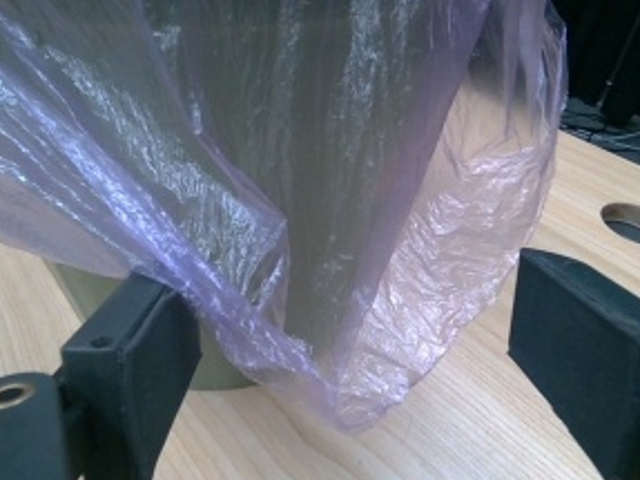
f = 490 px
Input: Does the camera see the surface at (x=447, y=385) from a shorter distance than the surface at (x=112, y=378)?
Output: No.
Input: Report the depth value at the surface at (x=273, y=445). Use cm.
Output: 21.0 centimetres.
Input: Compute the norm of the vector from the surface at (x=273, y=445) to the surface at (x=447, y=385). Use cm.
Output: 8.9 centimetres.
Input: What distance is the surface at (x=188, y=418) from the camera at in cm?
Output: 21.7 centimetres.
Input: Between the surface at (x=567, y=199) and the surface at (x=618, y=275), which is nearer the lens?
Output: The surface at (x=618, y=275).
